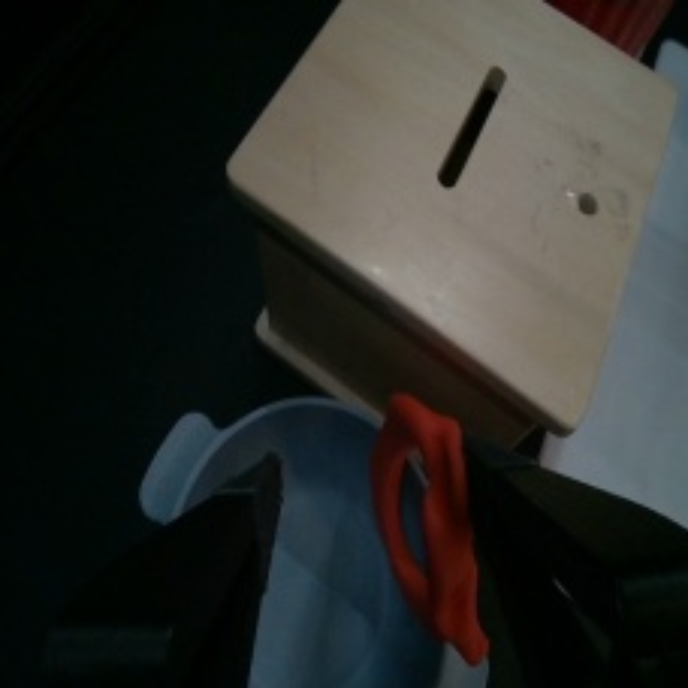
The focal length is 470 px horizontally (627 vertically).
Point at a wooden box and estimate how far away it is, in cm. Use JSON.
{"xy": [457, 197], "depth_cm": 18.8}
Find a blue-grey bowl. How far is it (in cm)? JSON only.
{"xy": [300, 592], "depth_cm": 23.6}
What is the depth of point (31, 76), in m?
0.306
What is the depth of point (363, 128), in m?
0.193
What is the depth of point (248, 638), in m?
0.111
